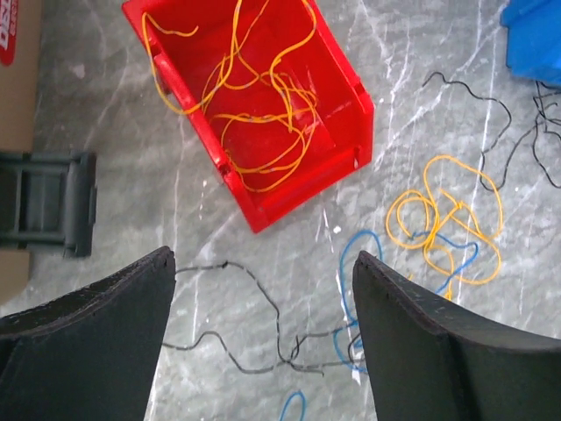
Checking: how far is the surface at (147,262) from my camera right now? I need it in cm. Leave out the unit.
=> 12.1
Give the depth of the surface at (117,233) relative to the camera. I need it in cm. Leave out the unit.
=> 31.6
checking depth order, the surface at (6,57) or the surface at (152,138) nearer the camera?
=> surface at (6,57)
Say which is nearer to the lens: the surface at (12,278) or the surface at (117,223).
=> surface at (12,278)
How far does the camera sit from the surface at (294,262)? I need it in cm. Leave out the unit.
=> 34.7
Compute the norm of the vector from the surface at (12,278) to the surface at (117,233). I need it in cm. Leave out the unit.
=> 7.9
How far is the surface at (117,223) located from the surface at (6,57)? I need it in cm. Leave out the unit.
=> 13.8
